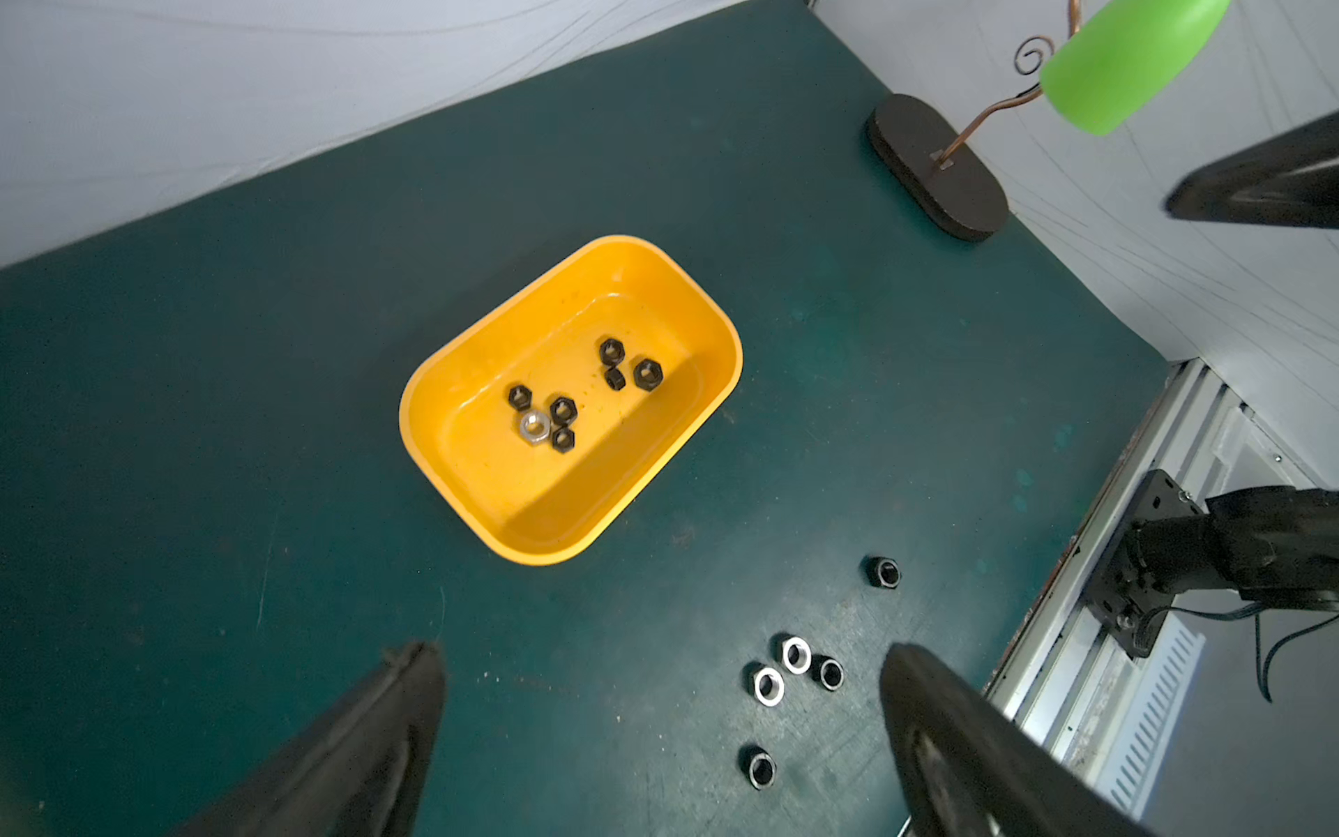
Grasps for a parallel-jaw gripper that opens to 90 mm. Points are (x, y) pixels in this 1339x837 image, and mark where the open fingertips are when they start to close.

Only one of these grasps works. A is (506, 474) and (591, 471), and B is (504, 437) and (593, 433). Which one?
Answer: B

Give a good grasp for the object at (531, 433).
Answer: [[508, 425], [591, 424]]

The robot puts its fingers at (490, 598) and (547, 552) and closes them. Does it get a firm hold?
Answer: No

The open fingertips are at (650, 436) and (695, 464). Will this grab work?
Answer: Yes

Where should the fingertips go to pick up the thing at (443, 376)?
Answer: [[636, 444], [681, 488]]

